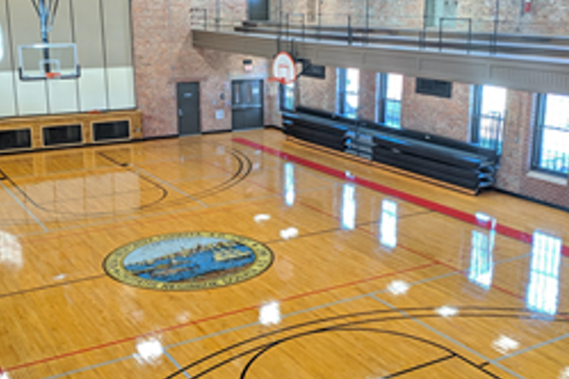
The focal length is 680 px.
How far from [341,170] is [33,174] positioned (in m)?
8.80

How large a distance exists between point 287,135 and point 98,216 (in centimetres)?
1000

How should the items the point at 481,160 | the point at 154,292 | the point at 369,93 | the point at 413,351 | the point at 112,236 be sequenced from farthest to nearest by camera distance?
the point at 369,93
the point at 481,160
the point at 112,236
the point at 154,292
the point at 413,351

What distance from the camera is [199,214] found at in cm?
1545

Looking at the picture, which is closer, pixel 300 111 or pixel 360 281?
pixel 360 281

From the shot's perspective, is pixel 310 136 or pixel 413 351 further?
pixel 310 136

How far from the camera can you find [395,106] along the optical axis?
20.7 m

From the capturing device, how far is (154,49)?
77.3 feet

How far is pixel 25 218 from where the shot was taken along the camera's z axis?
15162 millimetres

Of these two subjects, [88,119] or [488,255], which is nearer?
[488,255]

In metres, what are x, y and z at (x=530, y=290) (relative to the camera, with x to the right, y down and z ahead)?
(4.10, 1.68, 11.32)

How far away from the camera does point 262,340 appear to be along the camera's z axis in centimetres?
962

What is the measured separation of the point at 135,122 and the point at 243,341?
15369 millimetres

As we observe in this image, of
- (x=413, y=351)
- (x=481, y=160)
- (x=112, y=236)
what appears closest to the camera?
(x=413, y=351)

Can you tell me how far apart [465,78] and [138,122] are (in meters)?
13.2

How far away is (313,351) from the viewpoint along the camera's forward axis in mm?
9325

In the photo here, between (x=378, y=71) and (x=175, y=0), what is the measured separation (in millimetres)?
10534

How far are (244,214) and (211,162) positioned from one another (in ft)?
17.8

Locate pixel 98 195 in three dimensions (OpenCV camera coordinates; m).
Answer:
(-4.70, 0.14, 17.06)

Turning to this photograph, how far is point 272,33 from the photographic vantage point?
22.7 m

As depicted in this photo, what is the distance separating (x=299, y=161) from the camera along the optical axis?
2071cm

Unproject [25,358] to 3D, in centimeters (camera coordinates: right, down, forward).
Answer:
(-351, 229, 917)

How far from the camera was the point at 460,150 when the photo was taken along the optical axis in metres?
18.1
